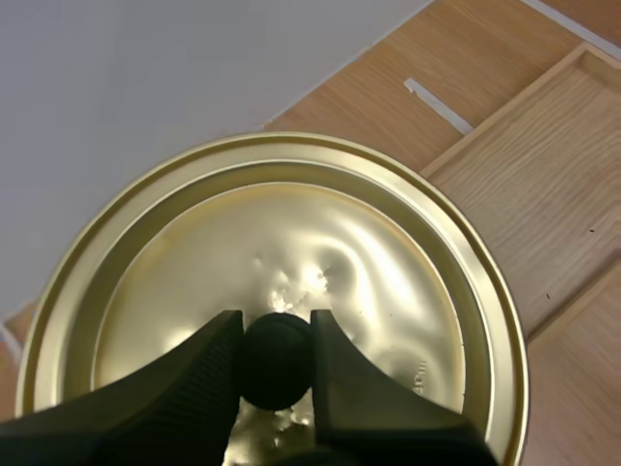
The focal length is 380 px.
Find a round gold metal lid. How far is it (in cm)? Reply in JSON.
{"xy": [296, 223], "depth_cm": 14.8}
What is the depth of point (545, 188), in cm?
32.0
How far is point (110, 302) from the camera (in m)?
0.144
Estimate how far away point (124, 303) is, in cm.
14.5
